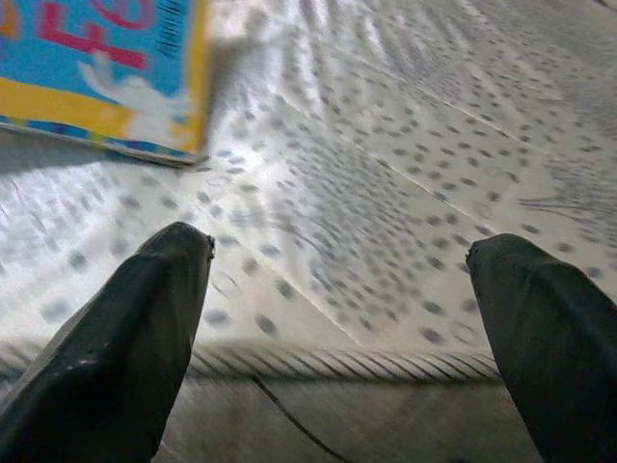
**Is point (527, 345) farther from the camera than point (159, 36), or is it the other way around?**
point (159, 36)

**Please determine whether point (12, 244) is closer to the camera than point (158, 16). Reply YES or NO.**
YES

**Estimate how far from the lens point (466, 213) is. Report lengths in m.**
0.206

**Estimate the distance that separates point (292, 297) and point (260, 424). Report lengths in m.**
0.046

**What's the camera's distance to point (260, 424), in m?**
0.134

